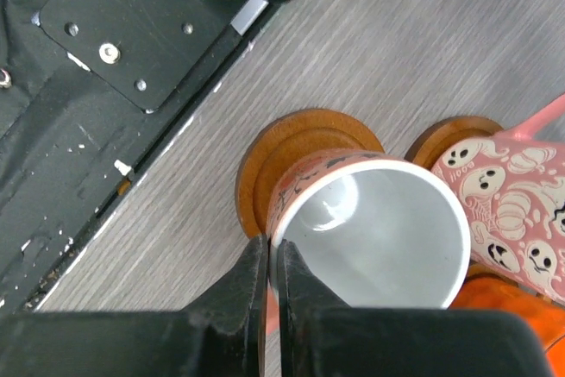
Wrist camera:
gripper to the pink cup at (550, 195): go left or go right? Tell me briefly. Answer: Going by the photo, right.
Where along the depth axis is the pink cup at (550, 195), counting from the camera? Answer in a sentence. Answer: It's roughly 18.4 centimeters from the lens.
